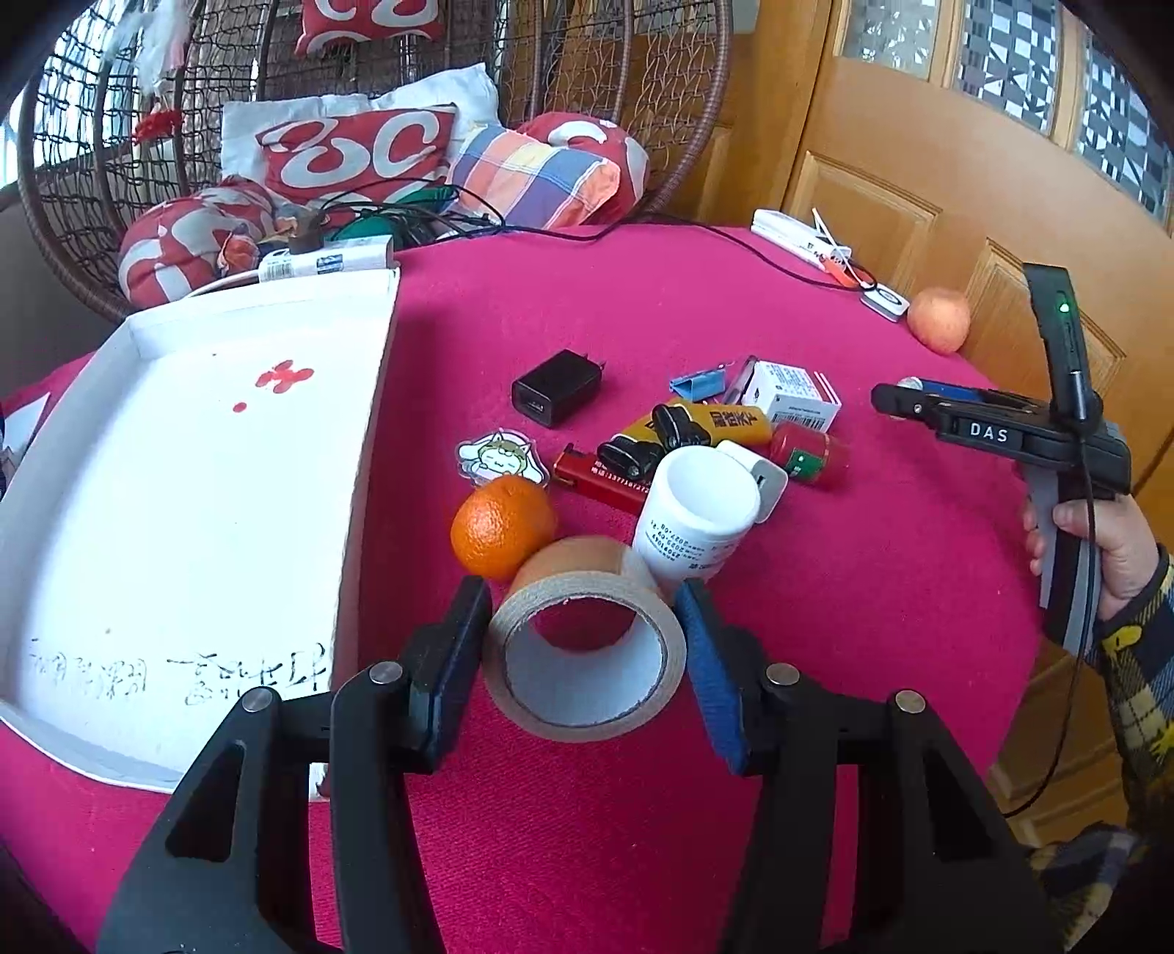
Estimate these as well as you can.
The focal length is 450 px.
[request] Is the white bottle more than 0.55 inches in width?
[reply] Yes.
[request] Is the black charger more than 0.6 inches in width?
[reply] Yes.
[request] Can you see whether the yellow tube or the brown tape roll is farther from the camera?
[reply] I think the yellow tube.
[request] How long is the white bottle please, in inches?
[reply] Probably 2.0 inches.
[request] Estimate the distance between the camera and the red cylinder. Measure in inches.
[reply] It's about 8.5 inches away.
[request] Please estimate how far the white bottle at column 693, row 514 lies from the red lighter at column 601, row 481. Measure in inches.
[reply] roughly 2.9 inches
